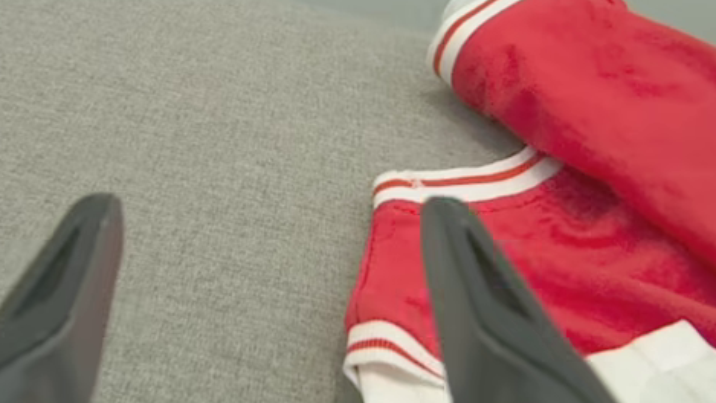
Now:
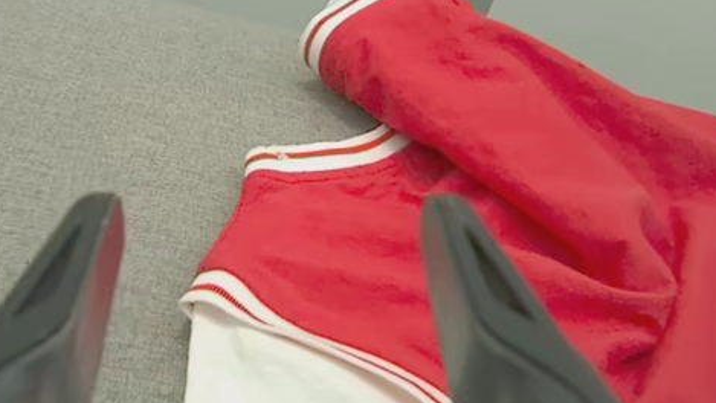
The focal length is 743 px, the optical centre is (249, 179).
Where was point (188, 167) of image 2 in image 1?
[306, 202]
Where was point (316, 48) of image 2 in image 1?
[450, 54]
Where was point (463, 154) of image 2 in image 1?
[633, 188]
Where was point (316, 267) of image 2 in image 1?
hidden
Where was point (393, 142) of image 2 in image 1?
[540, 168]
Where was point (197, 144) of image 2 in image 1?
[315, 172]
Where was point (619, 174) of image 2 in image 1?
out of view
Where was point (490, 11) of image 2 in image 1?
[613, 1]
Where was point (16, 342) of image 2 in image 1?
on the gripper
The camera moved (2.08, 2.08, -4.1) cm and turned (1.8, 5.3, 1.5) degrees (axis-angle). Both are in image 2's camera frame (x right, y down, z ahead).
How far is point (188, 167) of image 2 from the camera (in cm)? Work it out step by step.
Same point in image 1: (306, 202)
Lens distortion: small
Corrected for the turn = (306, 202) rotated by (-1.8, -5.3, -1.5) degrees = (238, 225)
Shift in y = 225 - 167 = 58 px
Pixels from centre = 225 - 179 = 46 px
Depth = (focal length * move down - pixels from centre * move ahead) / shift = (743 * 2.08 - 46 * (-4.1)) / 58 = (1545.44 - (-188.6)) / 58 = 1734.04 / 58 = 29.9 cm
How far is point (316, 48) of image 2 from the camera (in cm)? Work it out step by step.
Same point in image 1: (450, 54)
Lens distortion: small
Corrected for the turn = (450, 54) rotated by (-1.8, -5.3, -1.5) degrees = (374, 76)
Shift in x = 374 - 316 = 58 px
Pixels from centre = 374 - 249 = 125 px
Depth = (focal length * move right - pixels from centre * move ahead) / shift = (743 * 2.08 - 125 * (-4.1)) / 58 = (1545.44 - (-512.5)) / 58 = 2057.94 / 58 = 35.5 cm
